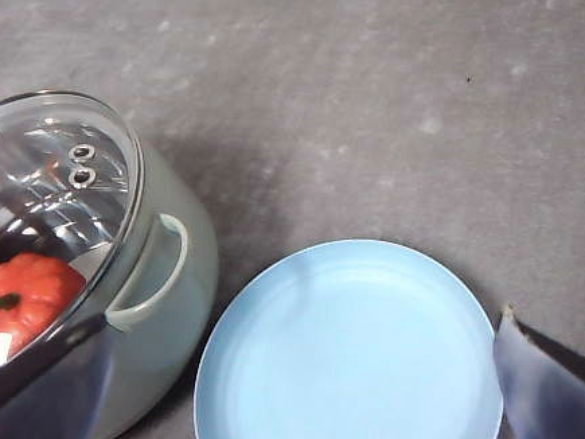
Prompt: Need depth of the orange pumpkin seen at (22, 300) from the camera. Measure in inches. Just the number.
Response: 16

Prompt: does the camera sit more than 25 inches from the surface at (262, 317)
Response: No.

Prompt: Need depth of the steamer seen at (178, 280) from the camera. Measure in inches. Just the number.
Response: 14

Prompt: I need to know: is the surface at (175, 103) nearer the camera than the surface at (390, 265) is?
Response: No.

